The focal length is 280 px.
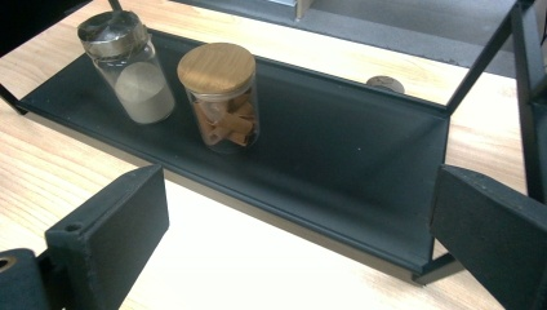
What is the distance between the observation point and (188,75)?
23.6 centimetres

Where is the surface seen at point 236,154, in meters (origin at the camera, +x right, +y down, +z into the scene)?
(-0.038, 0.000, 0.296)

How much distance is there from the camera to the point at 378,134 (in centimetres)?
30.6

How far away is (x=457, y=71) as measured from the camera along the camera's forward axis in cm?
38.4

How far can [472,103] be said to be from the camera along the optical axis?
0.347 metres

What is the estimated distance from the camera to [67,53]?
43.0cm

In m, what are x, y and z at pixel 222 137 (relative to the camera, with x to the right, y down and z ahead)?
(-0.050, -0.017, 0.279)

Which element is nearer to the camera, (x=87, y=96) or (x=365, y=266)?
(x=365, y=266)

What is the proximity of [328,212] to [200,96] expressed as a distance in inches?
5.97

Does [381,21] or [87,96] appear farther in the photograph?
[381,21]

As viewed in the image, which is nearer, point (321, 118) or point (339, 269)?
point (339, 269)

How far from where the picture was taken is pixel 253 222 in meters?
0.265

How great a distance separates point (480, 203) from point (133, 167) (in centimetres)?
31.2

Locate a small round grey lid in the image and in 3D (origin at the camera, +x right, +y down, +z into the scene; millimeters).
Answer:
(386, 84), at (150, -93, 371)

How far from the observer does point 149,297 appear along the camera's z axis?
0.231 m

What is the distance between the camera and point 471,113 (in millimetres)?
339

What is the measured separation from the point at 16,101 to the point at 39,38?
0.181 meters

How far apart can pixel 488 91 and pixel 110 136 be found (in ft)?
1.533
